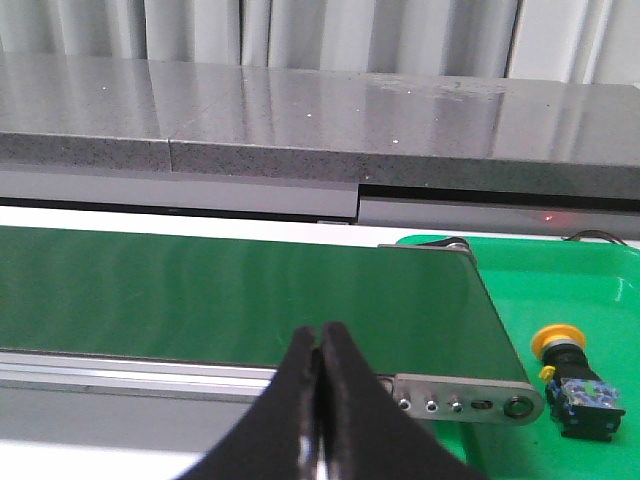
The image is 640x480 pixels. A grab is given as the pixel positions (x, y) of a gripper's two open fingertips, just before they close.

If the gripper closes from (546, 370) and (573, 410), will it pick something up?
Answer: No

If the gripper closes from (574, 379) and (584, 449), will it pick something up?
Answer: No

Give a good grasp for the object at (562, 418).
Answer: [[507, 370], [634, 406]]

